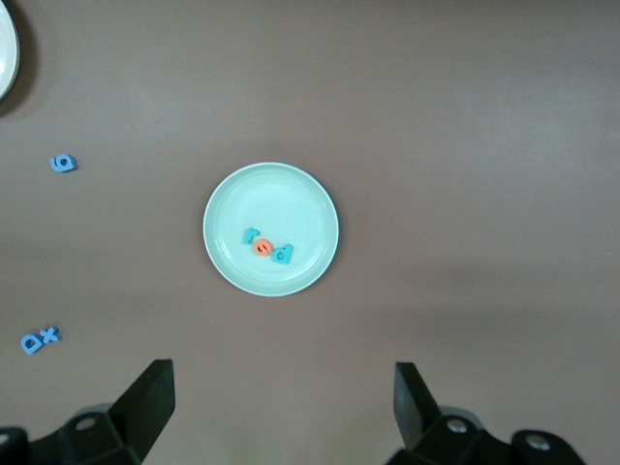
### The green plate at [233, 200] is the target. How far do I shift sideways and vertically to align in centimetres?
left by 10.2, up by 6.4

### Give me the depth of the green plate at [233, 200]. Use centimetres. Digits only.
55.8

